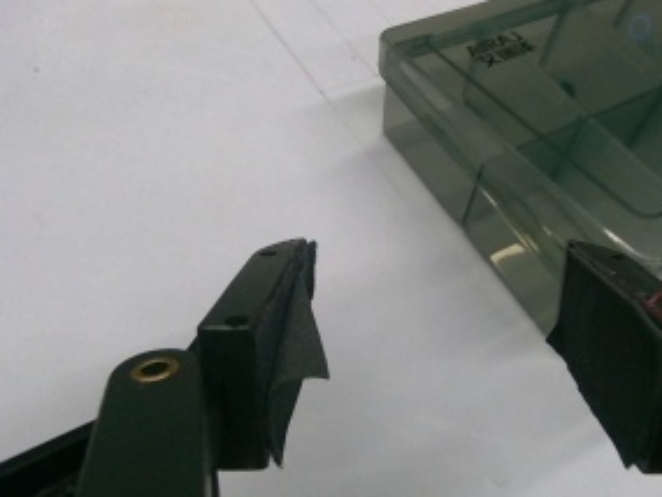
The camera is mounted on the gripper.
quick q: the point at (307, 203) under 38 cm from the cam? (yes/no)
Yes.
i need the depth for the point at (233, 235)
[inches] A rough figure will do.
8
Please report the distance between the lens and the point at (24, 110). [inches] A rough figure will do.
9
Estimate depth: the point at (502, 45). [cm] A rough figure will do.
19
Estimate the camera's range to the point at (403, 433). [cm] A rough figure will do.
16
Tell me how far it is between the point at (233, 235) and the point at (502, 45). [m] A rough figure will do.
0.13
